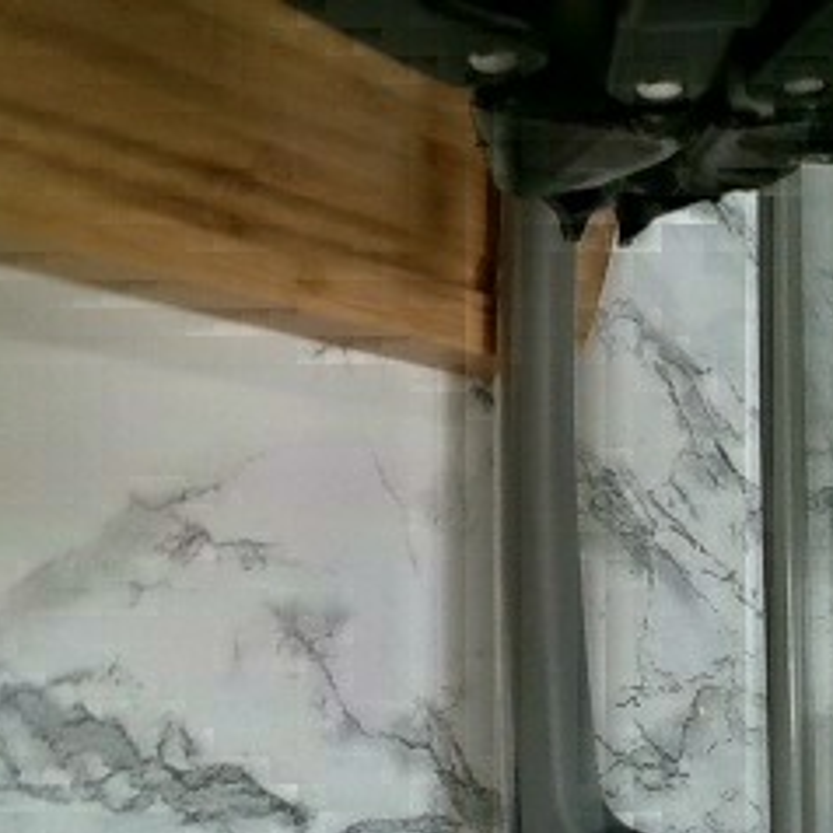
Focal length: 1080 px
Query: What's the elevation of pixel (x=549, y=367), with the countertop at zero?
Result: 3.5 cm
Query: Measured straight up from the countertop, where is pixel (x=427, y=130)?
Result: 1.9 cm
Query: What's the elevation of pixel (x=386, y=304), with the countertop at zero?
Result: 1.8 cm
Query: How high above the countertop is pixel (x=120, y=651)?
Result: 0.0 cm
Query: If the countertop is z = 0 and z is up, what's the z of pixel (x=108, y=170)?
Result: 1.8 cm
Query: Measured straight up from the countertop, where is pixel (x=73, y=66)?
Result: 1.8 cm
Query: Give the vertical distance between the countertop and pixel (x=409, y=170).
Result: 1.9 cm
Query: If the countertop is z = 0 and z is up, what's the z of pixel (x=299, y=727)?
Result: 0.0 cm
